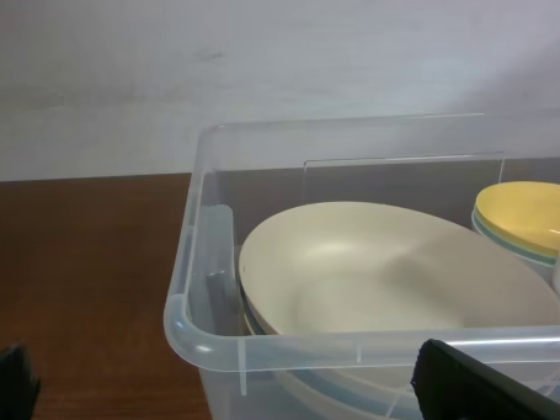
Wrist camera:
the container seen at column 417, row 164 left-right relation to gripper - Right
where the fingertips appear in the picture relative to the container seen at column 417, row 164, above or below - Below
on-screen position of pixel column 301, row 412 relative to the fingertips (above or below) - Below
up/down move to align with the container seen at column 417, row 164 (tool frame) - 4.8 centimeters down
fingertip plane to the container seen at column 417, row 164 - 30.6 centimeters
